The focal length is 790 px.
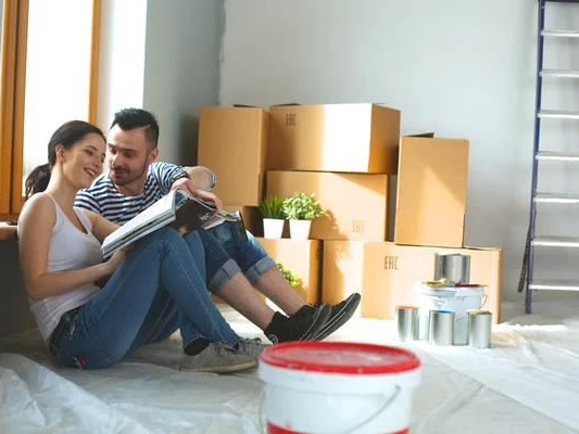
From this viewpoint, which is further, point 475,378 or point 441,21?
point 441,21

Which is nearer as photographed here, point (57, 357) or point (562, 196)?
point (57, 357)

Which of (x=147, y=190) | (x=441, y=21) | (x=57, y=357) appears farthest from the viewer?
(x=441, y=21)

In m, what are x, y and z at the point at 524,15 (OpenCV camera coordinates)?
(1.28, -1.10, 4.33)

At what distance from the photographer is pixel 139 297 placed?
202cm

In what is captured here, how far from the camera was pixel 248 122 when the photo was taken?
3863 millimetres

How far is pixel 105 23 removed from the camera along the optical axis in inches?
130

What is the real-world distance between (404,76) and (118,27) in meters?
1.74

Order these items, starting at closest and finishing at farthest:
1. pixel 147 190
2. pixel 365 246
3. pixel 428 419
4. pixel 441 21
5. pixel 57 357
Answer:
pixel 428 419 < pixel 57 357 < pixel 147 190 < pixel 365 246 < pixel 441 21

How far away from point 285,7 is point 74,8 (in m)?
1.61

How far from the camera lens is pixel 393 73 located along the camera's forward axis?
4395 millimetres

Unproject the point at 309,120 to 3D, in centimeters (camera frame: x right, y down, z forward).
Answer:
(10, -47, 391)

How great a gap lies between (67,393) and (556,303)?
2975 millimetres

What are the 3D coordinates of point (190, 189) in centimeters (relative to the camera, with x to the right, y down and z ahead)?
(-30, -8, 241)

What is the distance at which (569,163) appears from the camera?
170 inches

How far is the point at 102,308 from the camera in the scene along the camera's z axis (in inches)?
79.4

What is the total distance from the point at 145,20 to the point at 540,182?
231cm

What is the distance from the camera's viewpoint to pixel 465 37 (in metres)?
4.35

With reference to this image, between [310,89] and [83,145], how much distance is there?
2396 mm

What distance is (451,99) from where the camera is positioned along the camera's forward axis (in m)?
4.35

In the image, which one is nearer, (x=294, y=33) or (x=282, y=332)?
(x=282, y=332)

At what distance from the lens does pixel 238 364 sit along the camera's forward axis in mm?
2214

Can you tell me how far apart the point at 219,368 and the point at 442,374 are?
68cm
